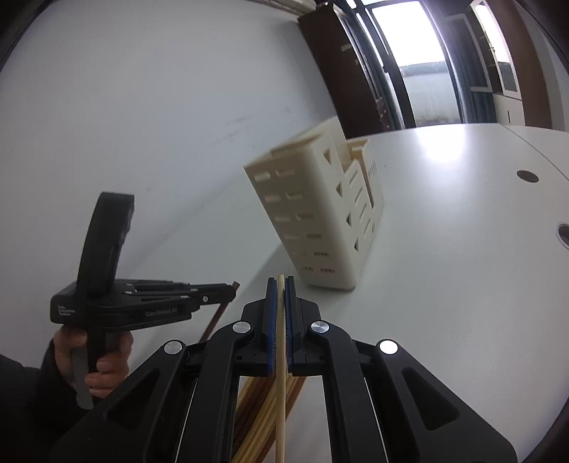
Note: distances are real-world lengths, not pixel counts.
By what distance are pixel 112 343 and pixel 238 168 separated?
1.059 m

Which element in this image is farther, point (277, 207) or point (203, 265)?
point (203, 265)

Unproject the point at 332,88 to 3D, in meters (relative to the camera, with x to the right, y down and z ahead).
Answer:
(0.499, -1.519, 1.886)

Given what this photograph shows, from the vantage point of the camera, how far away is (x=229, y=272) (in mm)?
357

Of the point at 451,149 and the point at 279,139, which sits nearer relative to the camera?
the point at 451,149

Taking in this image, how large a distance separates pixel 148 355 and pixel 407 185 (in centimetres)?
53.4

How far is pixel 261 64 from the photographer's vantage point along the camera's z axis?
3.880ft

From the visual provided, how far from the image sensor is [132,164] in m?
0.666

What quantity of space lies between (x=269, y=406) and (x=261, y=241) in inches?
11.59

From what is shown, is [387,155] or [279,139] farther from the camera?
[279,139]

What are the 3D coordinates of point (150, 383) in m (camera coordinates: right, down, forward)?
(-0.047, 0.052, 0.052)

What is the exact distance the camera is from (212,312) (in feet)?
0.951

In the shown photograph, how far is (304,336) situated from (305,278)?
17.6 centimetres

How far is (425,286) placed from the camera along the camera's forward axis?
18.7 cm

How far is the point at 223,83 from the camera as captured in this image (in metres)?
0.971

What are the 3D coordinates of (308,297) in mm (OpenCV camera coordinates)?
(28, 74, 249)

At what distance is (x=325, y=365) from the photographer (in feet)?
0.223

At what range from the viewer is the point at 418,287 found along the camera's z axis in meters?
0.191

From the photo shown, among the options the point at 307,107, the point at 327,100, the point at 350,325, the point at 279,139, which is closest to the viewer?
the point at 350,325

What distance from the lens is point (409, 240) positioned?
24.8 cm

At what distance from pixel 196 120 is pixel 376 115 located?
1811 millimetres

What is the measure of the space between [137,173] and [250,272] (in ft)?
2.280

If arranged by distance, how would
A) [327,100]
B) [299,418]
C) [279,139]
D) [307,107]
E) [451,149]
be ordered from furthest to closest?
[327,100]
[307,107]
[279,139]
[451,149]
[299,418]
